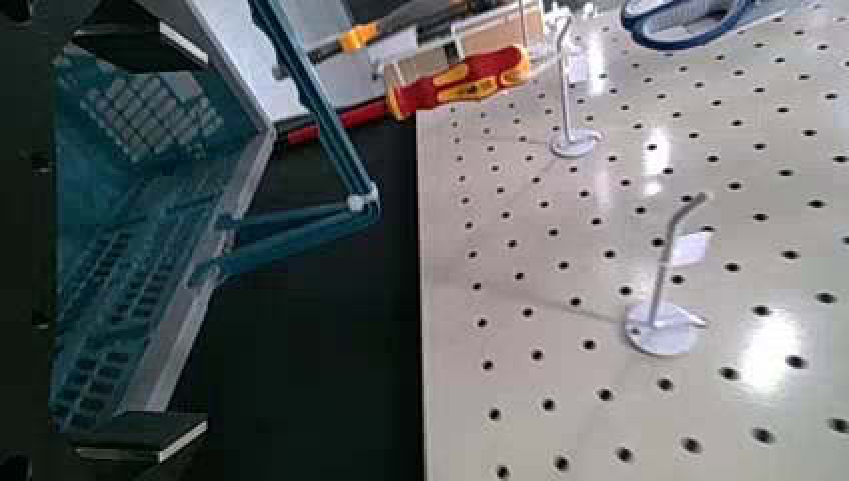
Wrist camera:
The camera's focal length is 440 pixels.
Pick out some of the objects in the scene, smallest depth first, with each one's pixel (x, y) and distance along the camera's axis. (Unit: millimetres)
1. white metal hook: [657, 327], 228 mm
2. orange black tool: [479, 77], 287 mm
3. white pegboard: [533, 261], 288 mm
4. white metal hook: [571, 143], 347 mm
5. teal plastic basket: [147, 165], 396 mm

